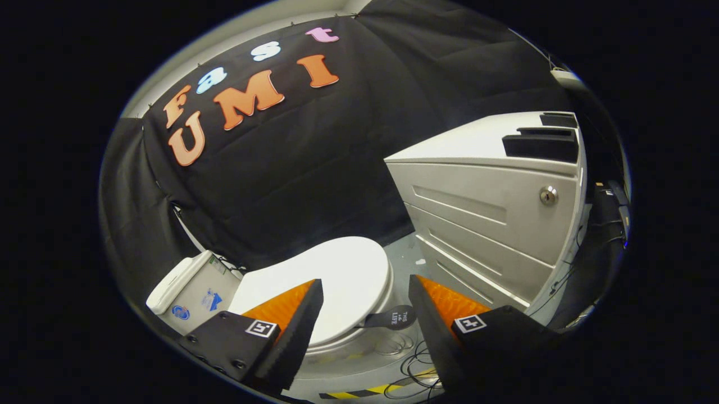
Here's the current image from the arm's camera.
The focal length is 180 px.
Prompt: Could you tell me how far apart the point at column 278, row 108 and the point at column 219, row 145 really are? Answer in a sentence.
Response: The distance is about 433 mm.

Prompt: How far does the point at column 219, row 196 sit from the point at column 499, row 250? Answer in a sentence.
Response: They're about 1351 mm apart.

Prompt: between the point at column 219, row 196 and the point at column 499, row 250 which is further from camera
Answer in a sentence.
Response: The point at column 219, row 196 is the more distant one.

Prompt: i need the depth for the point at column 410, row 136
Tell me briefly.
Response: Close to 1032 mm.

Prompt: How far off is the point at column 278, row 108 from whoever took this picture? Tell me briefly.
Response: 771 mm or so.

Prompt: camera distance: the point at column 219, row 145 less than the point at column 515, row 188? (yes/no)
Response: no

